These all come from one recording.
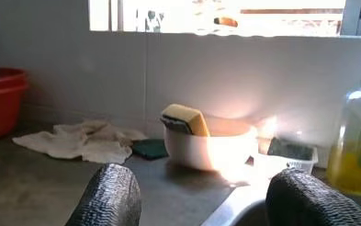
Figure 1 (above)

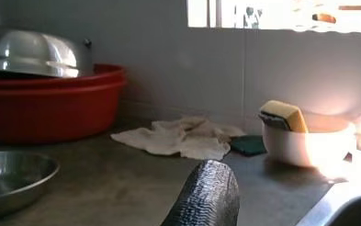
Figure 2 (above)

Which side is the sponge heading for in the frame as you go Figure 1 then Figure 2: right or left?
right
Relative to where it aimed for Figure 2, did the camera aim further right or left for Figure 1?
right
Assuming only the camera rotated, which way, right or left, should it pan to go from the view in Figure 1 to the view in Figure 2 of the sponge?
left
